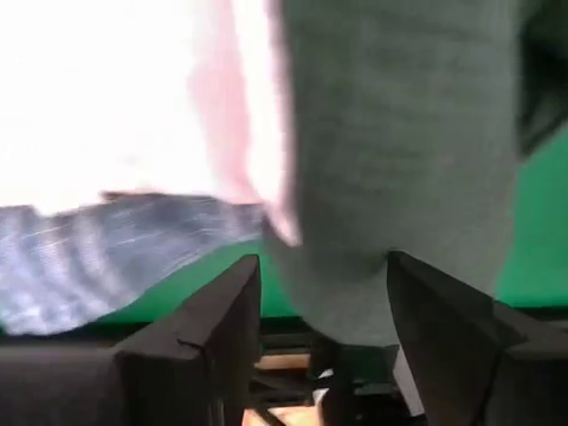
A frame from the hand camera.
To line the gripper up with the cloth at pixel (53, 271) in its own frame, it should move 4.7 inches left and 1.3 inches down.
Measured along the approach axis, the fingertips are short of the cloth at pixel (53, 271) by 2.5 inches.
